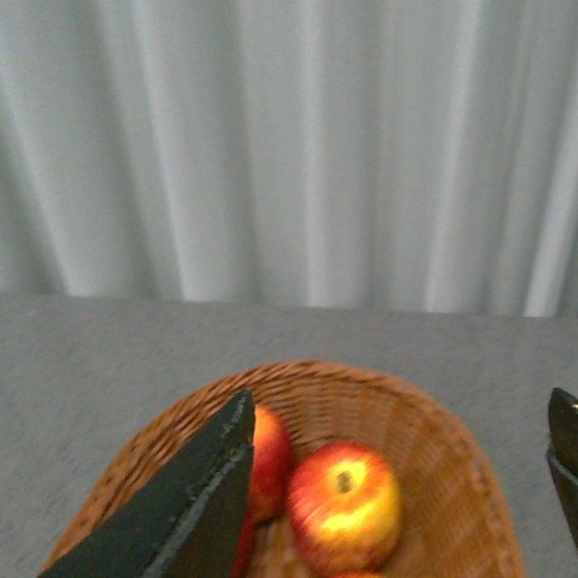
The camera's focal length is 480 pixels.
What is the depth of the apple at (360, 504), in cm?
27.4
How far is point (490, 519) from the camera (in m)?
0.259
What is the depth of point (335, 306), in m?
0.596
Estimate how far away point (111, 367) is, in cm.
48.4
